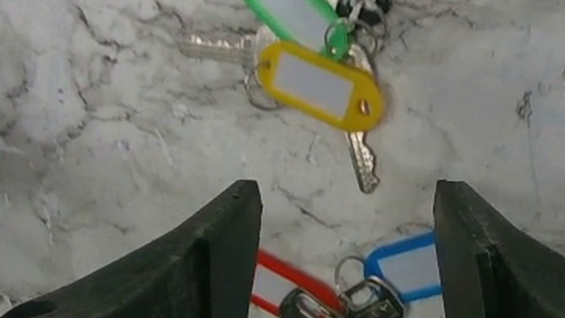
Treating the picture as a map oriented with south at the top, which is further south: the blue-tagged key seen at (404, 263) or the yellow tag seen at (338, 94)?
The yellow tag.
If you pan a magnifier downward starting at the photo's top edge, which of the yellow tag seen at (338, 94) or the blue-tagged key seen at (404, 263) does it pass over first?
The yellow tag.
